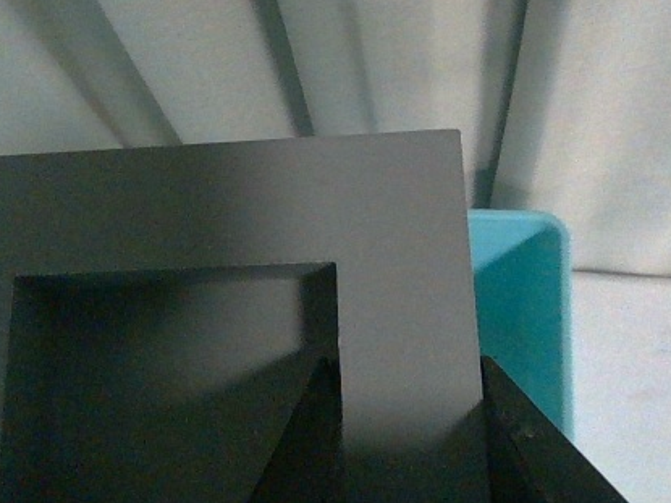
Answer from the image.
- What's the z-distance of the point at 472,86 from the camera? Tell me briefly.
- The range from the camera to the point at 472,86 is 10.1 inches.
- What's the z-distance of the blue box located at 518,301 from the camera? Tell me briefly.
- The range from the camera to the blue box located at 518,301 is 12.1 inches.
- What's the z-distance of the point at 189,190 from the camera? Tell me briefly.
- The range from the camera to the point at 189,190 is 3.9 inches.
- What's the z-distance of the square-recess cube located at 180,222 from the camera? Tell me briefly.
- The range from the camera to the square-recess cube located at 180,222 is 3.9 inches.
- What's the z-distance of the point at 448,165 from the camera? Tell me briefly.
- The range from the camera to the point at 448,165 is 4.0 inches.
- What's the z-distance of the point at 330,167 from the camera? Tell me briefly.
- The range from the camera to the point at 330,167 is 4.0 inches.
